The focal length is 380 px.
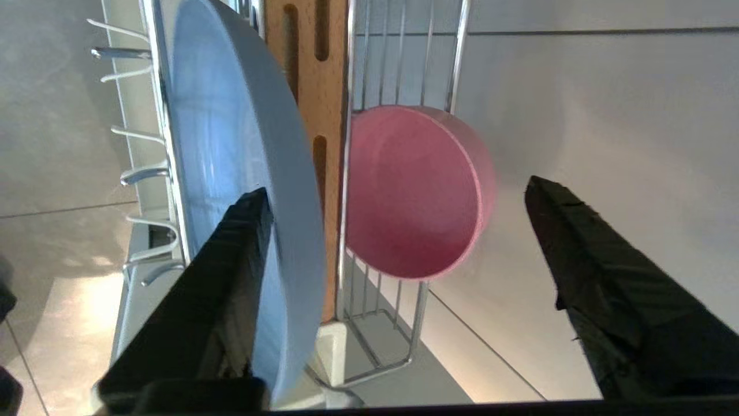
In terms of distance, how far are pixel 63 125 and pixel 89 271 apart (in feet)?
0.961

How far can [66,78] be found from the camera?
59.3 cm

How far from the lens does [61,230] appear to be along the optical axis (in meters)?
0.685

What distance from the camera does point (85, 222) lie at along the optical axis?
696mm

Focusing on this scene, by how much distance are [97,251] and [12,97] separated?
29.8 centimetres

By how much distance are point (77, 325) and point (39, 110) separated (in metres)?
0.444

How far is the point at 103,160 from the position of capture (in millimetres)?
664

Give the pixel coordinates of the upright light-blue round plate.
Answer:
(231,133)

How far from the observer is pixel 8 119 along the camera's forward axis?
1.925ft

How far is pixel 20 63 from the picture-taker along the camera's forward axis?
565 mm

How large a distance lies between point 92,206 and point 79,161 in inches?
3.48

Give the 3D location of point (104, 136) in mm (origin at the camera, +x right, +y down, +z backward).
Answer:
(-467, -135, -649)

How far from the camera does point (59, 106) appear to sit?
605 millimetres

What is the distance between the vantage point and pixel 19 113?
589mm

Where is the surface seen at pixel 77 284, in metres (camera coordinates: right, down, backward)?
(-0.586, 0.143, -0.737)
